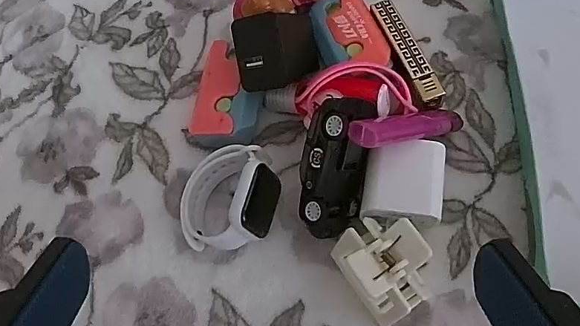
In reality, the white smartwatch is 0.056 metres wide.
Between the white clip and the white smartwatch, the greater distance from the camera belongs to the white smartwatch.
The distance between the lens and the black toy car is 0.228 metres.
